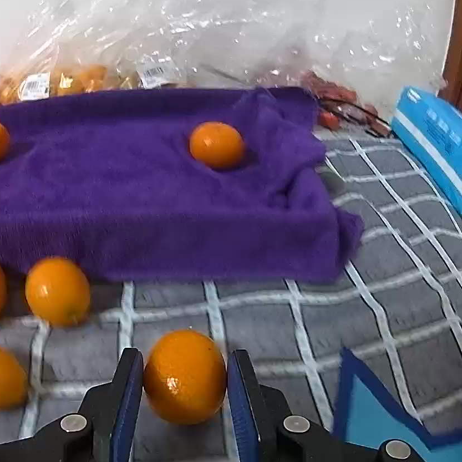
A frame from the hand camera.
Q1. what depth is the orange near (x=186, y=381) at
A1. approx. 10 cm

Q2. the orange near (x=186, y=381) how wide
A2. approx. 3 cm

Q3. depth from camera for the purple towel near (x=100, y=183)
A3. approx. 23 cm

